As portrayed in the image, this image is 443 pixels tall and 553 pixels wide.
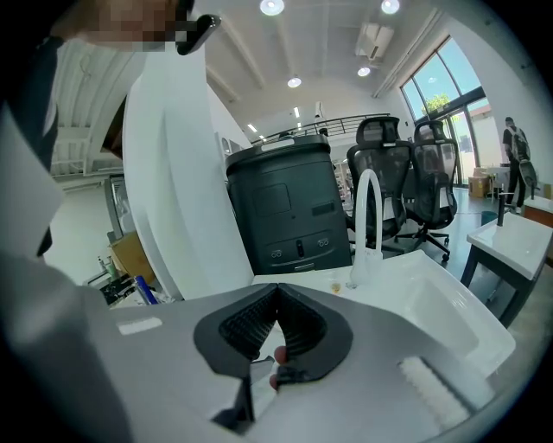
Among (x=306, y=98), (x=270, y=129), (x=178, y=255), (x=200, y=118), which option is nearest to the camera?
(x=178, y=255)

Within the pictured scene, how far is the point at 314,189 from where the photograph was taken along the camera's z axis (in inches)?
21.69

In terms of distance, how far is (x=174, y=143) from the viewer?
0.916 feet

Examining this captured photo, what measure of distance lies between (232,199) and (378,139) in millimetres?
892

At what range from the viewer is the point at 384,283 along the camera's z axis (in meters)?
0.33

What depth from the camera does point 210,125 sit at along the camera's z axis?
1.423ft

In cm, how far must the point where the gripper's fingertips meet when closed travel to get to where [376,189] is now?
31.3

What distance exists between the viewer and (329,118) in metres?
4.57

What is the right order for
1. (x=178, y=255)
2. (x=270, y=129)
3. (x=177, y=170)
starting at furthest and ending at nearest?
(x=270, y=129)
(x=178, y=255)
(x=177, y=170)

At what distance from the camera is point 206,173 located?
1.318 ft

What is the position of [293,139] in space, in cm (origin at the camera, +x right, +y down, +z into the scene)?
(5.2, -29.6, 45.0)

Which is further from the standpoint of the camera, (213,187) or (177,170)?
(213,187)

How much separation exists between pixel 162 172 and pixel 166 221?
0.447 ft

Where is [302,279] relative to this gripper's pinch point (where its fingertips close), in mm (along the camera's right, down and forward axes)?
(93, 175, 348)

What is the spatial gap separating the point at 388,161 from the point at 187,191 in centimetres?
104.3

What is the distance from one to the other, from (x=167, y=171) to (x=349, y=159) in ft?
2.86

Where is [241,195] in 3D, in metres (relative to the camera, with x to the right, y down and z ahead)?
(-0.170, -0.101, 0.562)

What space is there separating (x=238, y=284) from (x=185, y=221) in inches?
11.97

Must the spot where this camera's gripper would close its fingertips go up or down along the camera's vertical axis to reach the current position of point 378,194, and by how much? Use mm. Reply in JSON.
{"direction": "up", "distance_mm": 111}

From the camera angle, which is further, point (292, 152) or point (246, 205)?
point (246, 205)

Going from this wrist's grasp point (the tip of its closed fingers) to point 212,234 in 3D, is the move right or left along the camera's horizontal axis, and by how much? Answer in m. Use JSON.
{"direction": "left", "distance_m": 0.208}

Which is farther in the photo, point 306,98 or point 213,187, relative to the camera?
point 306,98

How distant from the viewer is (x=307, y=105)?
4.38 m

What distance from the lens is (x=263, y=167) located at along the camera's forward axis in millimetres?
526

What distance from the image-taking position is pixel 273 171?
0.53 m

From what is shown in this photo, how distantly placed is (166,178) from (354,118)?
21.550 ft

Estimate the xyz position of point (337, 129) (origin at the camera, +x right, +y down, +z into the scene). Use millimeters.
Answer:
(2392, -3668, 4541)
